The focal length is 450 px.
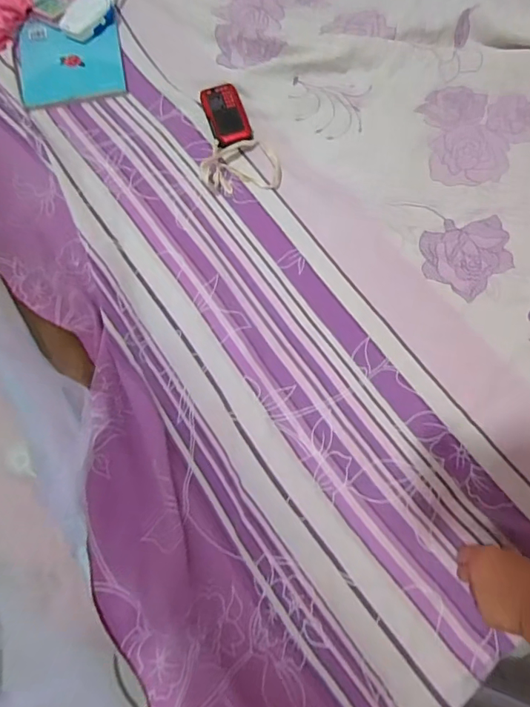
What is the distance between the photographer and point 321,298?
26.27 inches

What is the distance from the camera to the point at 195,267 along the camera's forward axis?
70.3 cm

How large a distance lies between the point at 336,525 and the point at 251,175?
21.70 inches

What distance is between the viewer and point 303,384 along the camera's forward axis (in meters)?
0.627

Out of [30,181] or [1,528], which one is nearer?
[30,181]

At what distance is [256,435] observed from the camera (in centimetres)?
61.0

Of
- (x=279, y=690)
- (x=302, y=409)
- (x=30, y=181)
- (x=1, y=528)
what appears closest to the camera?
(x=279, y=690)

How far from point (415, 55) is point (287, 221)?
0.387 metres

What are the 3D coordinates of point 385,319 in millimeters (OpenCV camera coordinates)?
(182, -54, 642)

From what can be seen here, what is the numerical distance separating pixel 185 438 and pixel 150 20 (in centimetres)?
80.2

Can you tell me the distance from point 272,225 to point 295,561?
48.0cm

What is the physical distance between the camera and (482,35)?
71.4 centimetres

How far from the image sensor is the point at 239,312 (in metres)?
0.665

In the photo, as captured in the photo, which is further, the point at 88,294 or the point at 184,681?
the point at 88,294

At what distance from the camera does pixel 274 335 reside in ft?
2.135

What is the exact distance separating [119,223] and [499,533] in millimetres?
703

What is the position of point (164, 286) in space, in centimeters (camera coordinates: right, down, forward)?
(-14.6, -10.7, 70.5)

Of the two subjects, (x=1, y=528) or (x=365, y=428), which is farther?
(x=1, y=528)

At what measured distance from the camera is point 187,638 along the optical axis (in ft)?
1.817

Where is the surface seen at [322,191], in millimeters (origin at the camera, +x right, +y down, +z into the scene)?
(97, -268, 708)

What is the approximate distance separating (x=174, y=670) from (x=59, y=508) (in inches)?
9.71

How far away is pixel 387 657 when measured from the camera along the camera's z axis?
50.7cm

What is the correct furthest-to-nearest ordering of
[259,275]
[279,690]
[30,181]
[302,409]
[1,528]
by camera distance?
[1,528]
[30,181]
[259,275]
[302,409]
[279,690]
